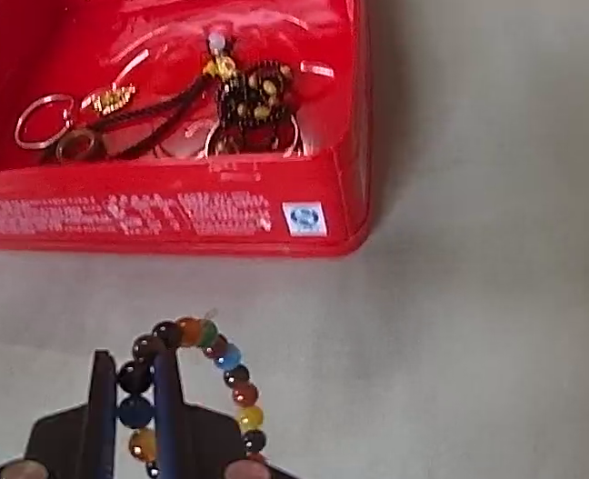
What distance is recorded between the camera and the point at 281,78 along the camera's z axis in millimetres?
287

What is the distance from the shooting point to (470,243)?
0.767ft

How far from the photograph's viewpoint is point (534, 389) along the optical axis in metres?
0.20

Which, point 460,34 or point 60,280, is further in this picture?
point 460,34

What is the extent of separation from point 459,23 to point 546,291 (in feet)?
0.55

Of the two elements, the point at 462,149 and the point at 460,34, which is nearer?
the point at 462,149

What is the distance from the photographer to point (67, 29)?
0.38 meters

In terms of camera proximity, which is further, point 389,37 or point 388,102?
point 389,37

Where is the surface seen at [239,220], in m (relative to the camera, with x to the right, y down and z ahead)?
(-0.022, -0.008, 0.223)

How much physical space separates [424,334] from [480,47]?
0.17 meters

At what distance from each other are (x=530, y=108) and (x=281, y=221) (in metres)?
0.15

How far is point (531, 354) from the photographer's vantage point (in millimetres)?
204

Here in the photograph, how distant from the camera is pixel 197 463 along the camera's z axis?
0.272ft

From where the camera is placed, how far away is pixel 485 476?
18.4cm

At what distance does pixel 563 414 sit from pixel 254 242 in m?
0.15

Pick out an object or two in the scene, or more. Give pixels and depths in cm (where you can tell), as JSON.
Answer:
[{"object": "multicoloured bead bracelet", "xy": [222, 365]}, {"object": "open red box", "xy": [133, 215], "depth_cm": 22.8}]

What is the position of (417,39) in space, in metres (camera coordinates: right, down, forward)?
(0.076, -0.111, 0.302)

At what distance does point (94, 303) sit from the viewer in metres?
0.25
